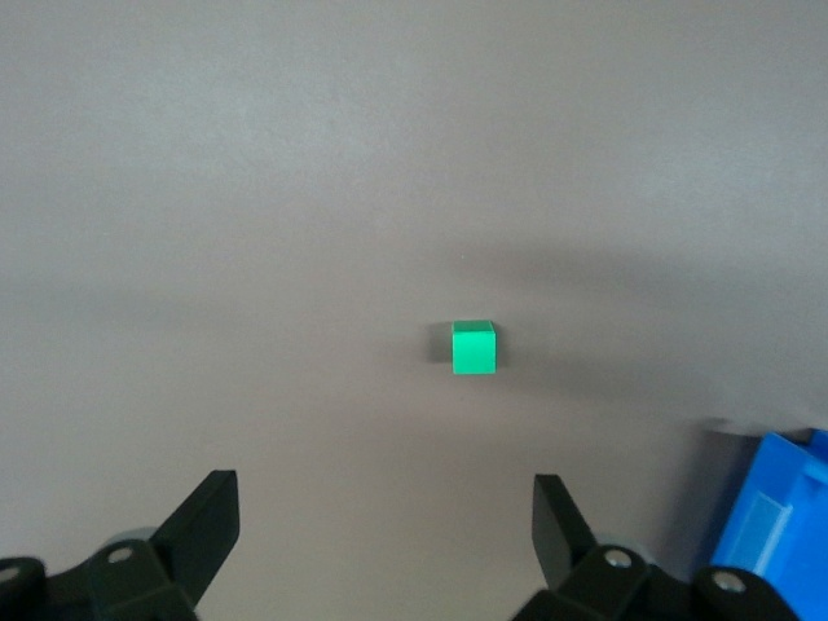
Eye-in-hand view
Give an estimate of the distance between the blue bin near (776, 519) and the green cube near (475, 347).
About 10.9 inches, straight-line.
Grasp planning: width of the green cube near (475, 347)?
Something like 1.4 inches.
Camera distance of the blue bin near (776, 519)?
The depth is 15.6 inches.
